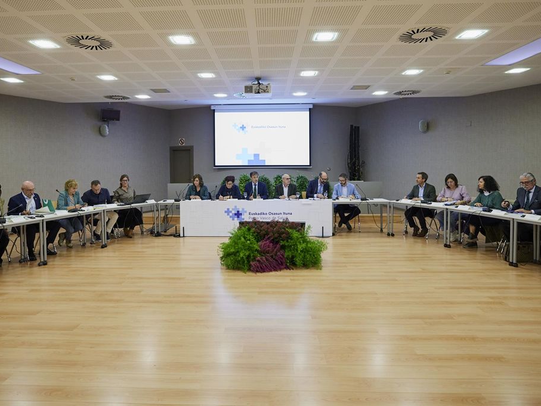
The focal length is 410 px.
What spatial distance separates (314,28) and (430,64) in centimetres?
272

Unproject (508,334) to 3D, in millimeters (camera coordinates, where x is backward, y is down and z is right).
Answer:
(-3219, 994, 1799)

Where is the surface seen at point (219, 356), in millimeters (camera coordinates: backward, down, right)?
(-2723, 1033, -345)

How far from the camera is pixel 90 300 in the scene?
13.0 ft

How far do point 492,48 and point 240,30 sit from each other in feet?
12.1

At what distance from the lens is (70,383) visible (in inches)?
91.4

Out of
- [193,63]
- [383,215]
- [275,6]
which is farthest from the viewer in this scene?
[383,215]

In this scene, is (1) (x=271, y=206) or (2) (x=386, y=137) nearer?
(1) (x=271, y=206)

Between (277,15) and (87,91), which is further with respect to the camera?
(87,91)

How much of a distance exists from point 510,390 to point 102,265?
4.92m

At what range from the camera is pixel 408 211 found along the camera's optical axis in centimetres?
861

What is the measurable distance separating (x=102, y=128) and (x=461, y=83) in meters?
8.82

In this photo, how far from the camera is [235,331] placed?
3176 millimetres

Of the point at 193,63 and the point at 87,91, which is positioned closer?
the point at 193,63

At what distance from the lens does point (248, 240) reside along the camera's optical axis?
17.5 feet

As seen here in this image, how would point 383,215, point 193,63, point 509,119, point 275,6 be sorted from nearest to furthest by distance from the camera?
point 275,6 → point 193,63 → point 509,119 → point 383,215

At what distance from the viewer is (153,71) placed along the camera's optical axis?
6.87m

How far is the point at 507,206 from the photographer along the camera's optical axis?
6.46m

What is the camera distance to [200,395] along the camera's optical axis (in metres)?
2.22

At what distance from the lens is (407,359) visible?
2.73 metres

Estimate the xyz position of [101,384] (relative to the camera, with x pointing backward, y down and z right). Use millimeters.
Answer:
(-2318, 1066, -994)

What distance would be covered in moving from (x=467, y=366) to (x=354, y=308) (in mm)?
1221

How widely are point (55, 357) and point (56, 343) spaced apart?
0.26m
